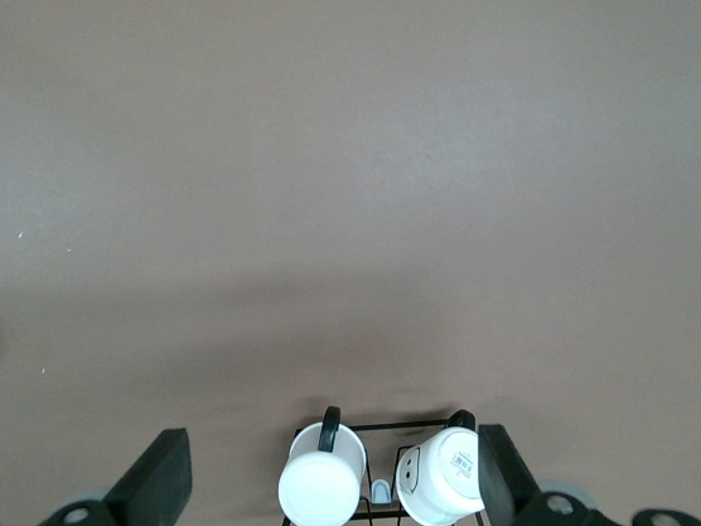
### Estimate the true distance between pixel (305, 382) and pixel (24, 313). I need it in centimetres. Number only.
39.5

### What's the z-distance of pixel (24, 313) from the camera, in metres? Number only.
0.675

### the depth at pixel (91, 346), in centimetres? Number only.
67.5

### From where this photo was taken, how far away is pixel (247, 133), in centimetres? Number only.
62.8

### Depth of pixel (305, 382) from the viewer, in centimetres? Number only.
66.3

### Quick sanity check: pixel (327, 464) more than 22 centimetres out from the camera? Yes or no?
yes

